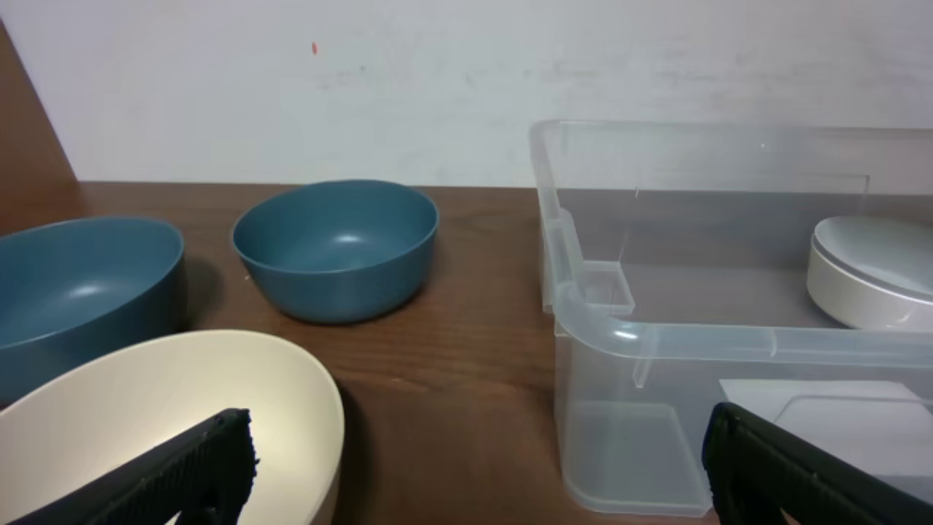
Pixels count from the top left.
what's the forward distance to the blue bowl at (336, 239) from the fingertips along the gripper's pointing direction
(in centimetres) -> Approx. 36.0 centimetres.
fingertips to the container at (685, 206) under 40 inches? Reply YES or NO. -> YES.
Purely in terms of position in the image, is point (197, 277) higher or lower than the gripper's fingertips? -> Higher.
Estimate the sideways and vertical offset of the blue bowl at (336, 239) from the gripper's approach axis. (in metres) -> Left: 0.133 metres and down: 0.113 metres.
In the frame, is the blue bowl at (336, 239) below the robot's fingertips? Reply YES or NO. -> NO.
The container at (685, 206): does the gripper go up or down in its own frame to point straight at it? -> Down.
